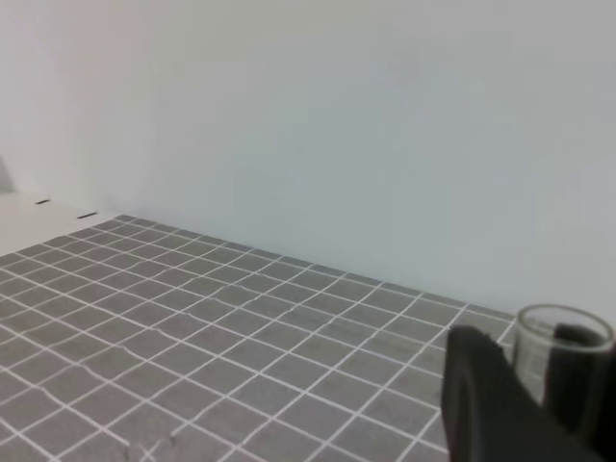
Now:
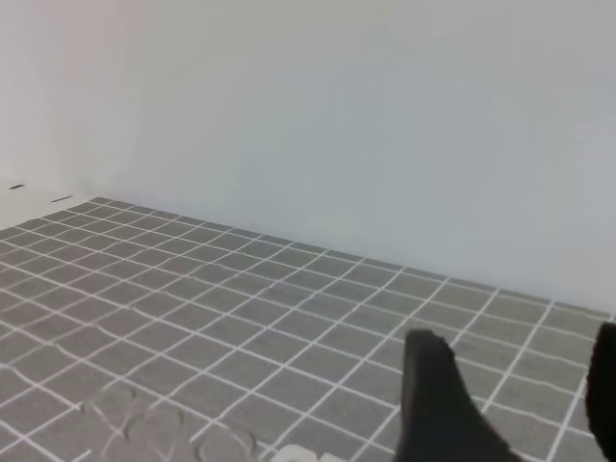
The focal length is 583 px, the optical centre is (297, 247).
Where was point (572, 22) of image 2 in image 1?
[592, 60]
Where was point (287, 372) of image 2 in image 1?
[307, 399]
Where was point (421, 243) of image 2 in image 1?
[439, 270]
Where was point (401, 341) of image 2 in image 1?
[420, 369]
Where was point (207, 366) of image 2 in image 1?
[230, 390]
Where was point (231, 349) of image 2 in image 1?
[253, 374]
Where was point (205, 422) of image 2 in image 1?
[228, 448]
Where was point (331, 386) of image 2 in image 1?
[351, 414]
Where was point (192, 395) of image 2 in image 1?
[215, 420]
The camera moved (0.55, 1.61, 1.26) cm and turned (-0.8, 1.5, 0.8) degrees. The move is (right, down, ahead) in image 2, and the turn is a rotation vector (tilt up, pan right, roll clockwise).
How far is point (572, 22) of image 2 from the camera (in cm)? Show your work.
In image 1: (592, 60)
Lens distortion: small
With the camera's turn undone = (592, 60) rotated by (0.8, -1.5, -0.8) degrees = (572, 49)
Shift in y = 49 - 22 = 27 px
Pixels from centre = 49 - 247 = -198 px
Depth = (focal length · move down - pixels from centre · move ahead) / shift = (583 · 1.61 - (-198) · 1.26) / 27 = (938.63 - (-249.48)) / 27 = 1188.11 / 27 = 44.0 cm
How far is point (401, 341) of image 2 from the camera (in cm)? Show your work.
In image 1: (420, 369)
Lens distortion: small
With the camera's turn undone = (420, 369) rotated by (0.8, -1.5, -0.8) degrees = (405, 358)
Shift in y = 358 - 341 = 17 px
Pixels from centre = 358 - 247 = 111 px
Depth = (focal length · move down - pixels from centre · move ahead) / shift = (583 · 1.61 - 111 · 1.26) / 17 = (938.63 - 139.86) / 17 = 798.77 / 17 = 47.0 cm
